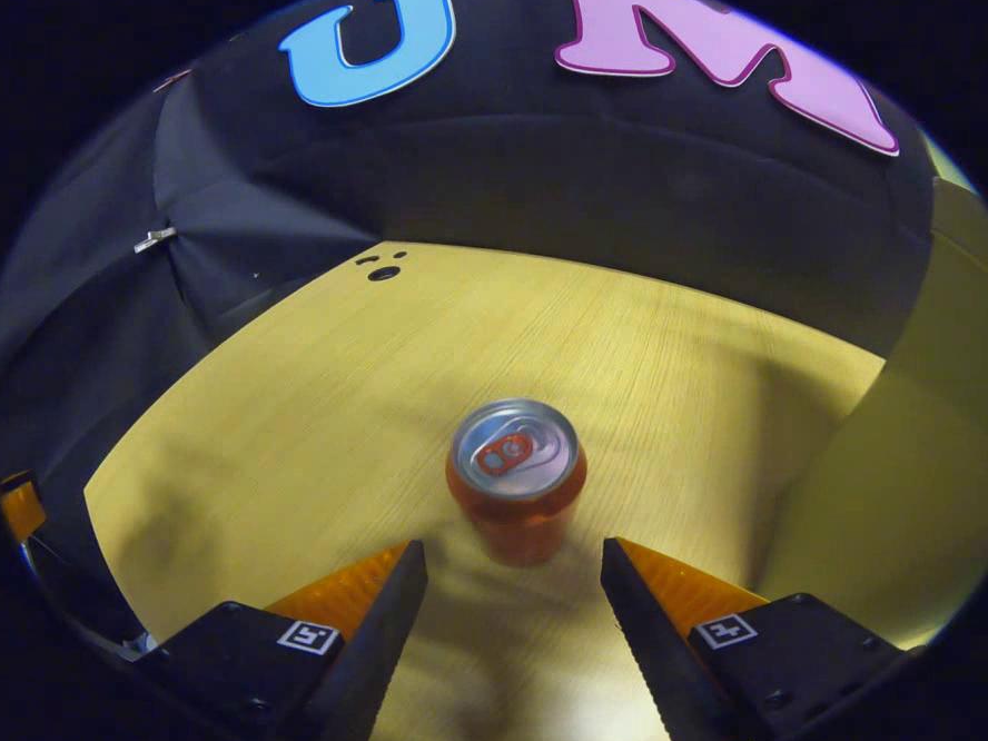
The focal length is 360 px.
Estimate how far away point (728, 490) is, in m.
0.224
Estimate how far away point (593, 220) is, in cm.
40.1
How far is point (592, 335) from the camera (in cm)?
36.6
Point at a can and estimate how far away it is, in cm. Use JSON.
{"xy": [514, 453], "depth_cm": 13.8}
